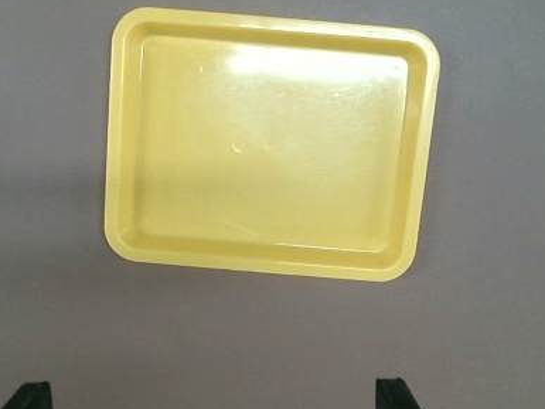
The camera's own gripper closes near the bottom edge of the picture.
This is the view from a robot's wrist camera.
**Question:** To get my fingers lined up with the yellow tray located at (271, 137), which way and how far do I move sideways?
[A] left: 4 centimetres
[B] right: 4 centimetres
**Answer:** [B]

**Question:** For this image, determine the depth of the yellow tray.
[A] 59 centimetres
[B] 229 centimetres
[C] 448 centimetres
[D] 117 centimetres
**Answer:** [A]

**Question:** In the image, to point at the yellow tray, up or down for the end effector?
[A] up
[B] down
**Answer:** [A]

